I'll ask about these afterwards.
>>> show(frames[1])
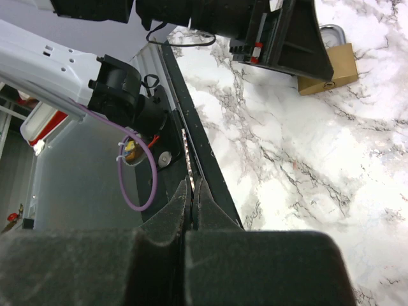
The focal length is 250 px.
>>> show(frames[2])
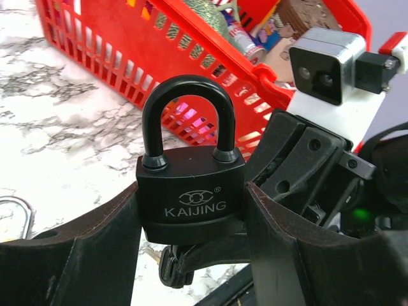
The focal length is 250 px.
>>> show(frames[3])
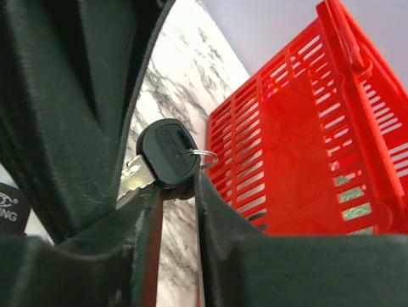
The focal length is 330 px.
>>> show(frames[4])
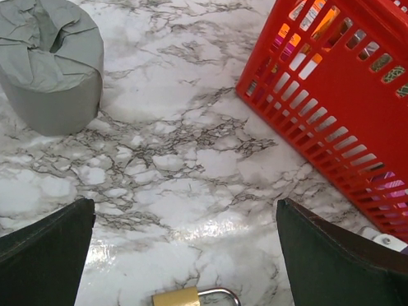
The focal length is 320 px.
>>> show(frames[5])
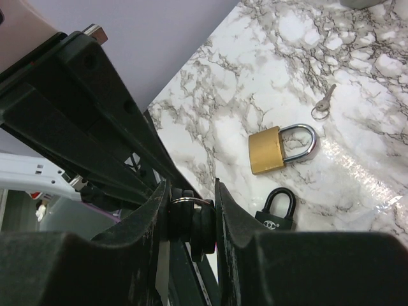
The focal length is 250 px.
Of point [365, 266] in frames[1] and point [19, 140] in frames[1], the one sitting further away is point [19, 140] in frames[1].
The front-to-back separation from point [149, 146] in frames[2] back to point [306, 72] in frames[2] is 5.8 centimetres.
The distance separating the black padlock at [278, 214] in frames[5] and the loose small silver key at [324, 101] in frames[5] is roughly 17.3 centimetres.
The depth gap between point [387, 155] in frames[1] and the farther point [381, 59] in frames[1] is 3.9 centimetres.
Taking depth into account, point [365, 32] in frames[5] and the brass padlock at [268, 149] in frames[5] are 21.8 centimetres apart.
